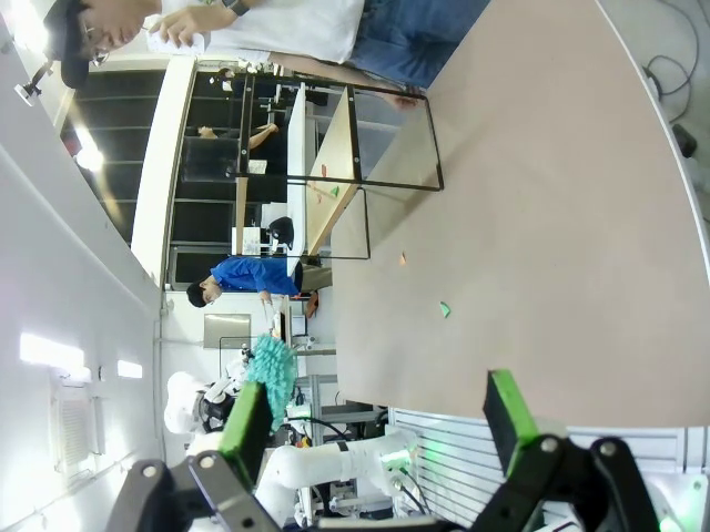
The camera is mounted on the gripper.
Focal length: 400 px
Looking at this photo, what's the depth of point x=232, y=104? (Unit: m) 5.068 m, roughly.
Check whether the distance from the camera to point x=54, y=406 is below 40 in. no
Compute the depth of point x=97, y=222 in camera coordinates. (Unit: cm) 306.4 cm.
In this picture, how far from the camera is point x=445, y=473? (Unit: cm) The camera is 88.7 cm from point x=445, y=473.
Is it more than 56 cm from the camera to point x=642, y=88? no
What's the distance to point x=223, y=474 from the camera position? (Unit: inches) Depth: 3.6 in.
